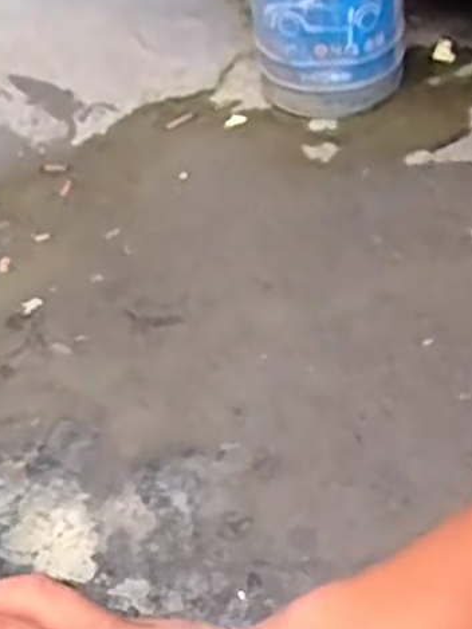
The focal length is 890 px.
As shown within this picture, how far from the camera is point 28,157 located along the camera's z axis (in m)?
1.788

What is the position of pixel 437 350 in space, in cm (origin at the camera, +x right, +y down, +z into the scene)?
(27.3, 4.8, 119.9)

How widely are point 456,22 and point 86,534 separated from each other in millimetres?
1355

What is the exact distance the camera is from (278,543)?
3.339 ft

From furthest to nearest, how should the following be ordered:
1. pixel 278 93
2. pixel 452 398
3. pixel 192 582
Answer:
pixel 278 93 > pixel 452 398 > pixel 192 582

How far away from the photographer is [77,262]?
61.39 inches

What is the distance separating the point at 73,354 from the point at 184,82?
0.757 m

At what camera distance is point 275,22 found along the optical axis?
1.613m

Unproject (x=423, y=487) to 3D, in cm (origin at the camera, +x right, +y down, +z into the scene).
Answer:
(22.4, 20.7, 104.3)

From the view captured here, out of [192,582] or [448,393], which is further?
[448,393]

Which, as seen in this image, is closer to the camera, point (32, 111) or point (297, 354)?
point (297, 354)

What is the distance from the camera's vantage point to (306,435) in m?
1.147

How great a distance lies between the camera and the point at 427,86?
1.784 m

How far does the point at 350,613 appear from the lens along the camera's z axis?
0.286 m

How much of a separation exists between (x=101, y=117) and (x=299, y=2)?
486 mm

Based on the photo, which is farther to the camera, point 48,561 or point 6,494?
point 6,494

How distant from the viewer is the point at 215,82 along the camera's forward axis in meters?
1.880

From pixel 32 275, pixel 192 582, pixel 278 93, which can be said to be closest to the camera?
pixel 192 582

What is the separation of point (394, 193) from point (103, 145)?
0.601m

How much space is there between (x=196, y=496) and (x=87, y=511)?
13.5 cm

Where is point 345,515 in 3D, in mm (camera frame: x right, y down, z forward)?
(128, 237, 1029)

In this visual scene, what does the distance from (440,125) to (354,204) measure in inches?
13.60

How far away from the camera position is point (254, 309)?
132.4 centimetres
